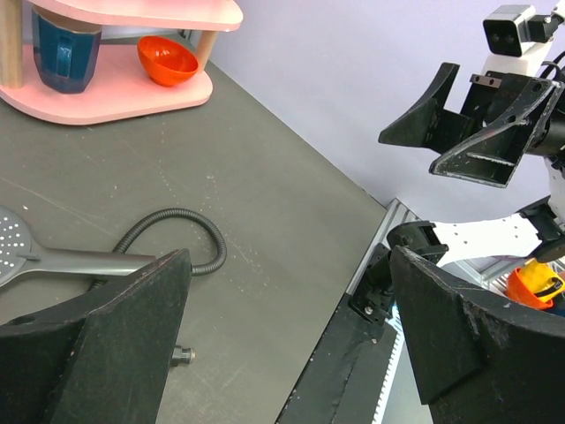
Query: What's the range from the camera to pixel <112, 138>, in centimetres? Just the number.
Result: 55.9
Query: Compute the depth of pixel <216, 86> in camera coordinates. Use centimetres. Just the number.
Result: 81.8
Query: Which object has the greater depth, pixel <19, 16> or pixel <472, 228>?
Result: pixel <472, 228>
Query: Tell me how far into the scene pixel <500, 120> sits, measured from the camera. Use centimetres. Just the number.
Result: 31.3
